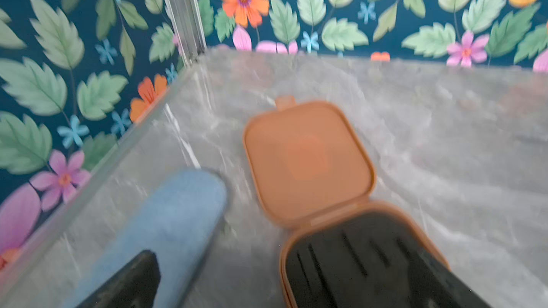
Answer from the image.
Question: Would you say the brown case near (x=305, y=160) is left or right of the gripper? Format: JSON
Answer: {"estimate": "right"}

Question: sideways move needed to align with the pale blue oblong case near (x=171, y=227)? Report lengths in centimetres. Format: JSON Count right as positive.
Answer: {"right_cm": -8.5}

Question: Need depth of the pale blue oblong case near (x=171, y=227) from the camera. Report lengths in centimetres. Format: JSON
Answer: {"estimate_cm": 18.7}

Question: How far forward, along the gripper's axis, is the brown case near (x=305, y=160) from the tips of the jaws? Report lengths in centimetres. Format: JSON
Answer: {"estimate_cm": 12.6}

